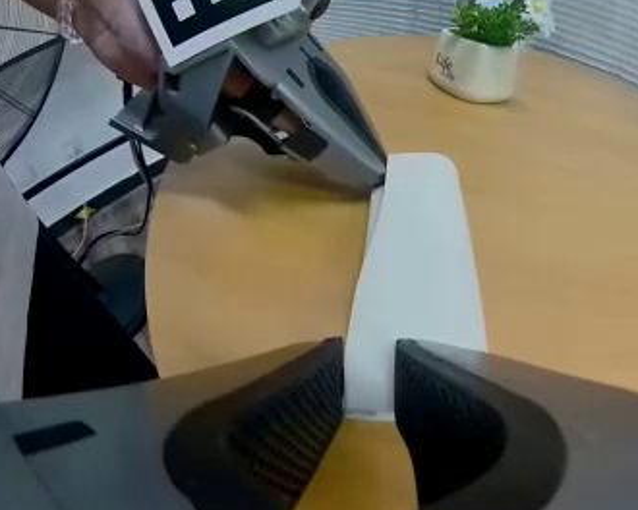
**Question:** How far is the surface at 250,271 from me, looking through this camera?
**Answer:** approx. 18.7 cm

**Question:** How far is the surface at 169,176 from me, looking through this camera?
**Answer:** approx. 25.4 cm

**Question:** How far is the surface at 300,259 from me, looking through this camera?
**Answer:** approx. 19.0 cm

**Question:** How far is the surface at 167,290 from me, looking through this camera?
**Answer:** approx. 18.3 cm

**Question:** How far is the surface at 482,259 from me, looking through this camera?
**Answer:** approx. 17.9 cm

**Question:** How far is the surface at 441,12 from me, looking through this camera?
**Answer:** approx. 70.3 cm

